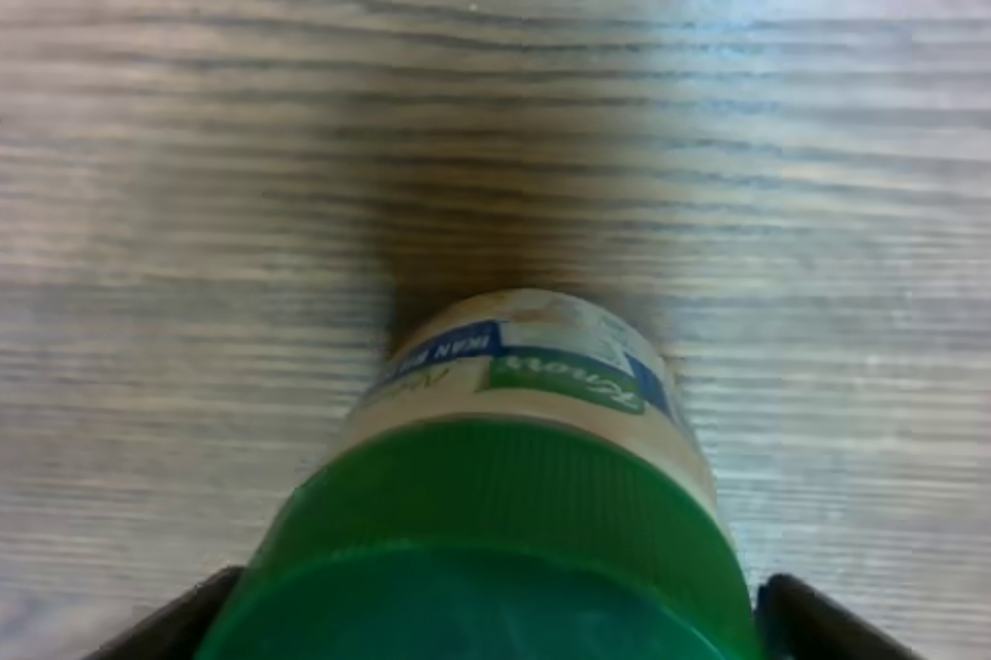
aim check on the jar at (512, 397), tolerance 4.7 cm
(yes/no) yes
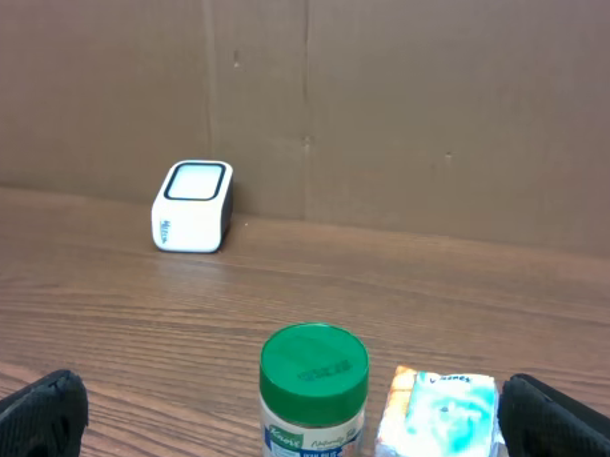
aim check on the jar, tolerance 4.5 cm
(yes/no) no
